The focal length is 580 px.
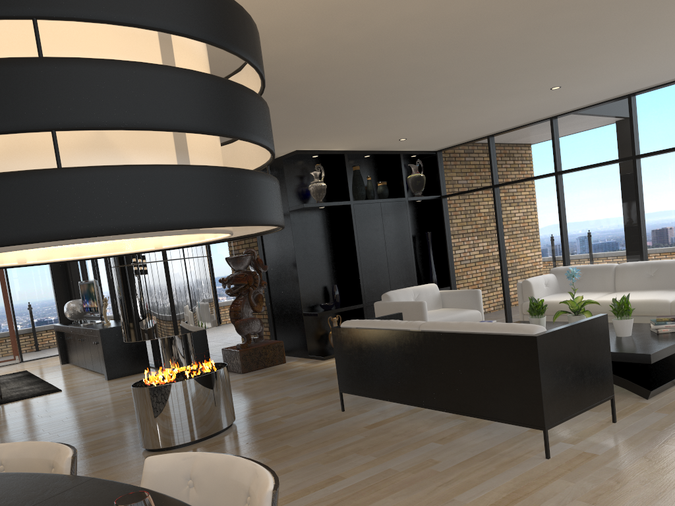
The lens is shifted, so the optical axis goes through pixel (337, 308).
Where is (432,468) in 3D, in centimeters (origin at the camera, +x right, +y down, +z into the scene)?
(58, 98, 357)

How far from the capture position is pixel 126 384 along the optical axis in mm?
7763

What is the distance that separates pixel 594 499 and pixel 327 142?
17.7 ft

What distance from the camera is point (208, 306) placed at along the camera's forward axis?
4832 millimetres

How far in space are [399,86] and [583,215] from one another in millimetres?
3467

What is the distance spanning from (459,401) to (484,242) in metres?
5.03

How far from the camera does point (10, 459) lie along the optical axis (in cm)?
223

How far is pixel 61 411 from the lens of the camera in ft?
21.6

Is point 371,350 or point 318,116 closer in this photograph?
point 371,350

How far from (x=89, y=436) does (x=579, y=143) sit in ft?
21.1

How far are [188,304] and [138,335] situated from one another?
1.49ft

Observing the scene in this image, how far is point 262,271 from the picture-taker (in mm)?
7853

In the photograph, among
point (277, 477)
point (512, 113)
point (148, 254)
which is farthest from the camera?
point (512, 113)

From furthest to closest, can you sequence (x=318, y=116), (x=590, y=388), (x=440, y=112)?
(x=440, y=112) > (x=318, y=116) > (x=590, y=388)

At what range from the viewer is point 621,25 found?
4.18 meters

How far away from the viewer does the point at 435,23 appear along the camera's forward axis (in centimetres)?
369

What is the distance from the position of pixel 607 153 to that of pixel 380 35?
430 centimetres

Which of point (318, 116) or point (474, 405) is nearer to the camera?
point (474, 405)

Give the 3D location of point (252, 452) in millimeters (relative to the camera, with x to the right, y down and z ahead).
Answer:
(-631, 1061, 4299)

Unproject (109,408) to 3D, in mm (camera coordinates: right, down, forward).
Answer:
(-2511, 1101, 6398)

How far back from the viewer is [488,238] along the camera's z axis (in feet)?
27.8

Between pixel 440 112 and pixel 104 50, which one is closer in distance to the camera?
pixel 104 50

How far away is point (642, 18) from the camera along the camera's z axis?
13.4ft
